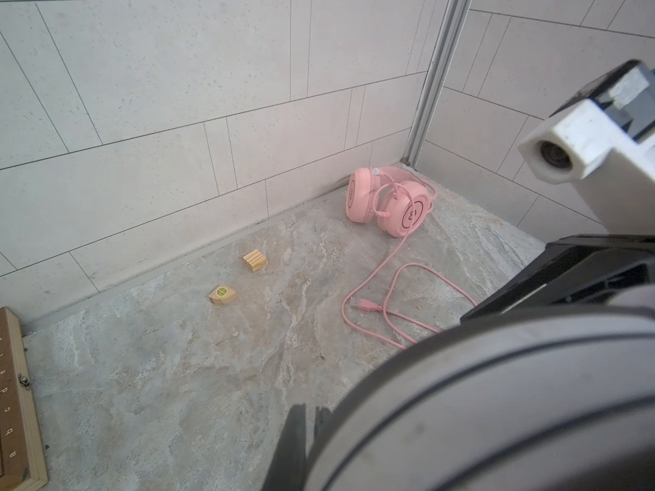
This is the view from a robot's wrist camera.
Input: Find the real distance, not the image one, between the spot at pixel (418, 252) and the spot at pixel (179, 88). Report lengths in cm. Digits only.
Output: 46.5
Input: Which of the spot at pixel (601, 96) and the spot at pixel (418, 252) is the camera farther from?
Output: spot at pixel (418, 252)
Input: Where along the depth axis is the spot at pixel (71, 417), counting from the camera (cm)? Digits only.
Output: 28.9
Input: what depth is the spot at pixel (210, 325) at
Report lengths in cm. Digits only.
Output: 39.1
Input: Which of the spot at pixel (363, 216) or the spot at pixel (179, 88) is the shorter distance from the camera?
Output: spot at pixel (179, 88)
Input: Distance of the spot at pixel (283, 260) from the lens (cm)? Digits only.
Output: 49.5
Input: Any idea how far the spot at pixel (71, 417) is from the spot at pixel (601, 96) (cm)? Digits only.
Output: 52.2
